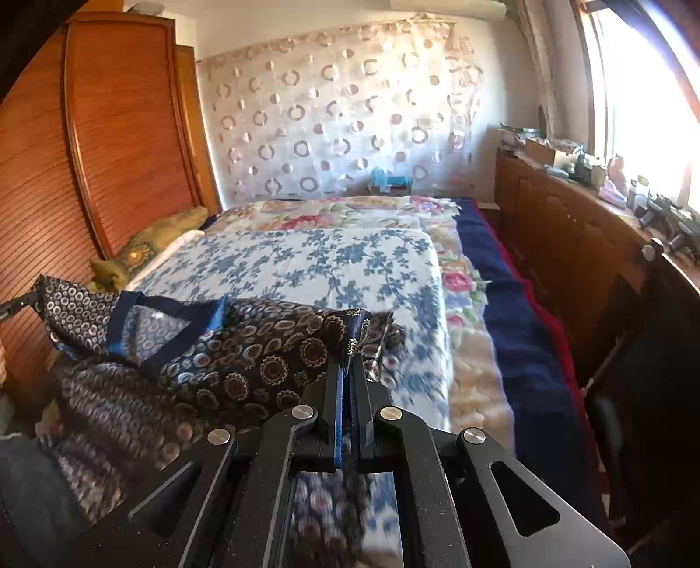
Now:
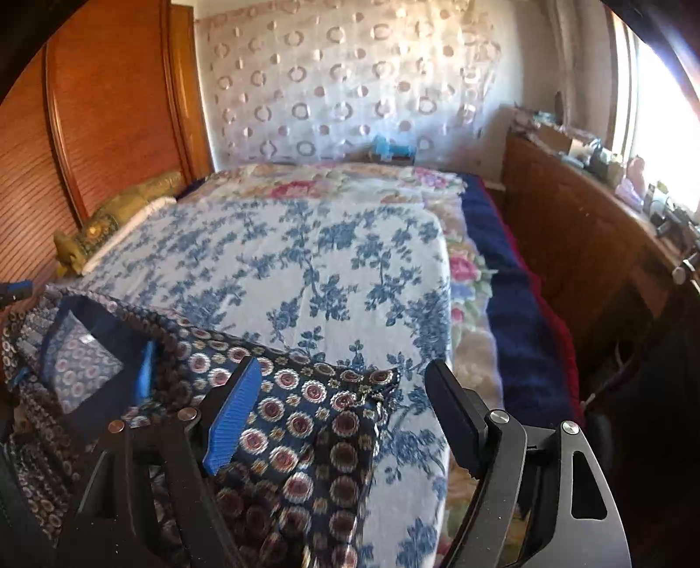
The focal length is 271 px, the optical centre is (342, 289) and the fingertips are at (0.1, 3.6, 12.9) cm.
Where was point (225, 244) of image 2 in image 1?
[261, 265]
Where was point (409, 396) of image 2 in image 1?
[412, 350]
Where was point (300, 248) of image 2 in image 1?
[323, 264]
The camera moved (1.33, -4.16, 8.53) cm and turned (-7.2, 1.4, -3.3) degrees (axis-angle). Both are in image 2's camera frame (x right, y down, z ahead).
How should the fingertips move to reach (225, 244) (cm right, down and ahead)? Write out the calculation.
Same point in image 1: (261, 265)
Lens distortion: too large to triangulate
Depth ≈ 32.6 cm
Right of the camera ≈ -15.2 cm
Down from the camera ≈ -5.8 cm
Offset = (right, down, depth) - fingertips = (-15.2, -5.8, 32.6) - (0.1, 3.6, 12.9) = (-15.3, -9.4, 19.7) cm
Between the fingers? no
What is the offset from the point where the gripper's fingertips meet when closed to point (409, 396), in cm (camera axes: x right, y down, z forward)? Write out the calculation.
Same point in image 1: (412, 350)
Lens distortion: small
With the camera's turn undone = (412, 350) rotated by (7.2, -1.4, 3.3) degrees = (401, 318)
Parallax in y = 318 - 396 = -78 px
Pixels from centre = 318 - 289 = 29 px
Depth = (focal length × move down - pixels from centre × move ahead) / parallax = (271 × (-4.16) - 29 × 8.53) / (-78) = (-1127.36 - 247.37) / (-78) = -1374.73 / (-78) = 17.6 cm
Right of the camera ≈ 4.7 cm
Down from the camera ≈ 7.5 cm
Offset = (right, down, depth) - fingertips = (4.7, 7.5, 17.6) - (0.1, 3.6, 12.9) = (4.6, 3.9, 4.7) cm
Between the fingers? no
